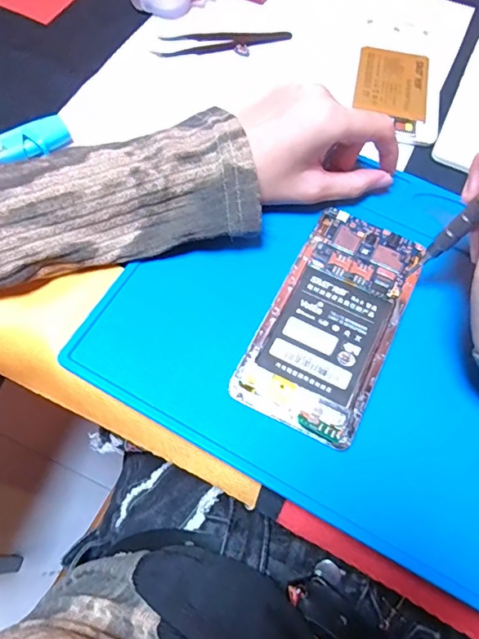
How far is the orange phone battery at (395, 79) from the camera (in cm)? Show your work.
Opposite edges: (356, 79), (427, 90)
True size parallel to the image plane ≈ 5.6 cm
Size in pixels = √((427 - 356)² + (90 - 79)²) = 72 px
Focal length ≈ 480 px
Depth = focal length × true size / size in pixels = 480 × 5.6 / 72 = 37.3 cm
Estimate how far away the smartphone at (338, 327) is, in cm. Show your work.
Opposite edges: (382, 228), (288, 426)
True size parallel to the image plane ≈ 12.8 cm
Size in pixels = √((382 - 288)² + (426 - 228)²) = 219 px
Depth = focal length × true size / size in pixels = 480 × 12.8 / 219 = 28.1 cm
